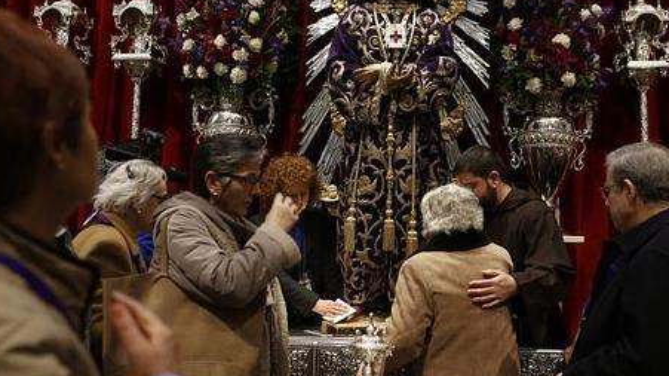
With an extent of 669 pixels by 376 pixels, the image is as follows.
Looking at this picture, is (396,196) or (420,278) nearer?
(420,278)

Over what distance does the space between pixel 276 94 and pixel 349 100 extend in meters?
1.02

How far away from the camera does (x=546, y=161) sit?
461 centimetres

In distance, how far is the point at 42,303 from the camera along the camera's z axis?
0.95m

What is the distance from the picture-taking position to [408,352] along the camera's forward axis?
9.99ft

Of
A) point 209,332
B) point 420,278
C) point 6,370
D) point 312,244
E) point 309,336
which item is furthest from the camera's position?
point 312,244

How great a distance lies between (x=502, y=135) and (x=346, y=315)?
211 centimetres

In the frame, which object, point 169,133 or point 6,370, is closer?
point 6,370

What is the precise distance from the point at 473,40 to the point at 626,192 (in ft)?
10.5

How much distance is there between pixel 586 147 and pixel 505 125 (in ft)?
1.89

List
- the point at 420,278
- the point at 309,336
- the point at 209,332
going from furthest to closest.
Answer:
the point at 309,336
the point at 420,278
the point at 209,332

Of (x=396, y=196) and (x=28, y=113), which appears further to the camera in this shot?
(x=396, y=196)

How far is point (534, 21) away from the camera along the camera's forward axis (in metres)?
4.70

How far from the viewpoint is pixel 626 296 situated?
2.20 meters

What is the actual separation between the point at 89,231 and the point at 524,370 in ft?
7.21

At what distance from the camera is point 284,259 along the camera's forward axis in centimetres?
227

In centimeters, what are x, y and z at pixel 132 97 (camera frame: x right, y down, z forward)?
(-133, -60, 540)

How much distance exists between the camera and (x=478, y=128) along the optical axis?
5.26 m

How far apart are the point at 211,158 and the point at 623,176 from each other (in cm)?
126

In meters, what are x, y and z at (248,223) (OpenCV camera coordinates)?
(-0.27, 0.11, 2.61)

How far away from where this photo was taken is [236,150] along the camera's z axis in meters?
2.49

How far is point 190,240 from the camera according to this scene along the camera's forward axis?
229 cm

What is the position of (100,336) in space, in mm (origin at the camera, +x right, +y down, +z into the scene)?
(-689, 436, 2432)
